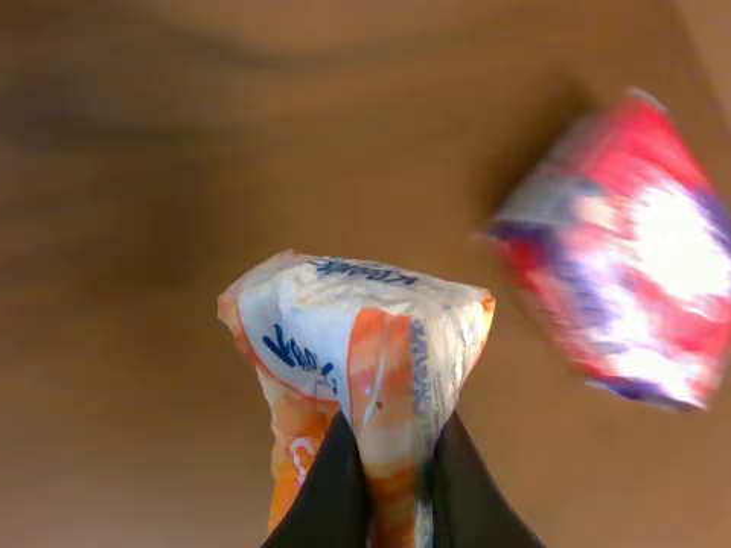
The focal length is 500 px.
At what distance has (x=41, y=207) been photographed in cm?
18.8

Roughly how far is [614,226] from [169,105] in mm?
219

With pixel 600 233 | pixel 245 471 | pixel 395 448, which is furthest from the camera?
pixel 600 233

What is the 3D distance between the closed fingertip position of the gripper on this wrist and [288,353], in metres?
0.03

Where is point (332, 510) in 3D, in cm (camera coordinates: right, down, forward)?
(-0.4, 3.0, 6.2)

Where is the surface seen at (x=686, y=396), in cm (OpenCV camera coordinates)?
(16.9, 6.5, 25.1)

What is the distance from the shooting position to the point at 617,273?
24.4 cm

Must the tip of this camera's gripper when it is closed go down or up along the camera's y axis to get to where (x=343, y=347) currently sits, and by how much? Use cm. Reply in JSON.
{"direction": "up", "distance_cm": 2.2}

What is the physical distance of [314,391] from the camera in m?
0.10

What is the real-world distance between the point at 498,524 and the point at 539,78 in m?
0.32

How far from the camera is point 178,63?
218 millimetres

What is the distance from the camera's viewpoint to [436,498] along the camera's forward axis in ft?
0.21

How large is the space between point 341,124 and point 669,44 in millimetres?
318

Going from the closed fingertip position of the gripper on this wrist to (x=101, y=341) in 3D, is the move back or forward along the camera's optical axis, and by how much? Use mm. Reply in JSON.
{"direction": "forward", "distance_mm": 94}

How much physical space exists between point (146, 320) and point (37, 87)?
9.9 cm

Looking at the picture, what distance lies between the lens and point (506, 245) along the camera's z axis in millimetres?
267

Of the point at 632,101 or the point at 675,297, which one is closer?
the point at 675,297

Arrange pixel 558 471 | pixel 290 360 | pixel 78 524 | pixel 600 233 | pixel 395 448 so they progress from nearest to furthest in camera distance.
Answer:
pixel 395 448 < pixel 290 360 < pixel 78 524 < pixel 600 233 < pixel 558 471

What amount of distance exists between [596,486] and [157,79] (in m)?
0.31

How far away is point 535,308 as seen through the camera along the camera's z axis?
279 mm

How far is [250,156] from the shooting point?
0.738 feet

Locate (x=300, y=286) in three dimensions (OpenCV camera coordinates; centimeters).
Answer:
(-1.3, 0.3, 10.0)

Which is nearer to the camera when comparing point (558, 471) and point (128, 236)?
point (128, 236)

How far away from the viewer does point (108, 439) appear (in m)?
0.18

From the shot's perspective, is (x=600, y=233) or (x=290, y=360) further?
(x=600, y=233)

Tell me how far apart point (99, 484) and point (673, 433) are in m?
0.33

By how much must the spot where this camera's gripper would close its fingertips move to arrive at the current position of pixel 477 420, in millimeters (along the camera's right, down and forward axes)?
(54, 41, 158)
